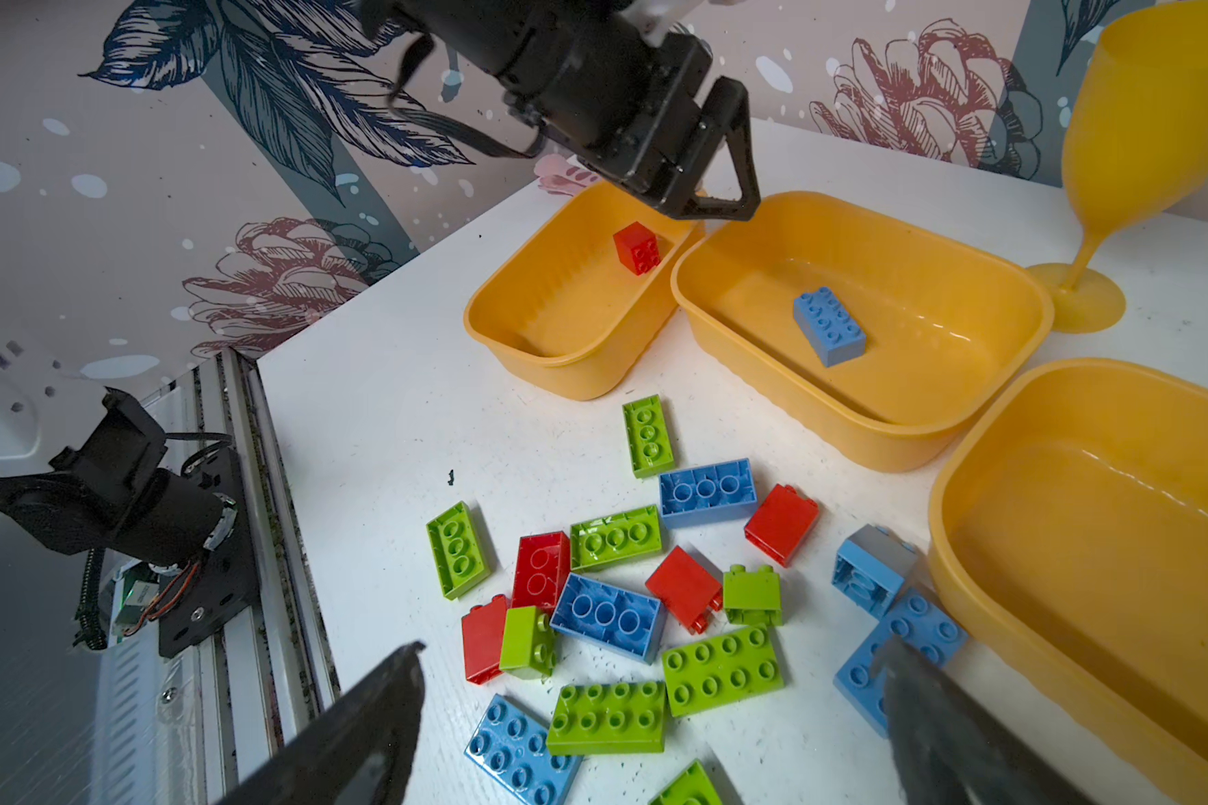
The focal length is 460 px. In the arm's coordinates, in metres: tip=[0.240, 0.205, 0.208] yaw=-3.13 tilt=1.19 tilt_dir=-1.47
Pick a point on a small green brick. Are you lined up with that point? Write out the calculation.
Small green brick: at (604, 719)
Where the gripper would land, going straight down: (734, 760)
Gap right in the image: about -0.067 m
Gap up in the image: about 0.017 m
Image right, in the arm's axes = (cos(yaw), sin(yaw)) = (cos(-3.13), sin(-3.13)) = (-1.000, -0.012)
Image up, in the arm's axes = (-sin(yaw), cos(yaw)) = (0.012, -1.000)
Move = gap right * image right + gap up * image up = -0.067 * (-1.000, -0.012) + 0.017 * (0.012, -1.000) = (0.067, -0.016) m
New position = tip + move = (0.240, 0.205) + (0.067, -0.016) = (0.307, 0.189) m
Distance to move = sqrt(0.067^2 + (-0.016)^2) = 0.069 m
Lined up (within 0.02 m)? 0.069 >= 0.02, so no
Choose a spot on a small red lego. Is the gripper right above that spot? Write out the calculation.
Small red lego: at (486, 619)
Where the gripper would land, going straight down: (734, 760)
Gap right in the image: about -0.152 m
Gap up in the image: about 0.073 m
Image right, in the arm's axes = (cos(yaw), sin(yaw)) = (cos(-3.13), sin(-3.13)) = (-1.000, -0.012)
Image up, in the arm's axes = (-sin(yaw), cos(yaw)) = (0.012, -1.000)
Move = gap right * image right + gap up * image up = -0.152 * (-1.000, -0.012) + 0.073 * (0.012, -1.000) = (0.153, -0.071) m
New position = tip + move = (0.240, 0.205) + (0.153, -0.071) = (0.393, 0.134) m
Distance to move = sqrt(0.153^2 + (-0.071)^2) = 0.169 m
Lined up (within 0.02 m)? 0.169 >= 0.02, so no
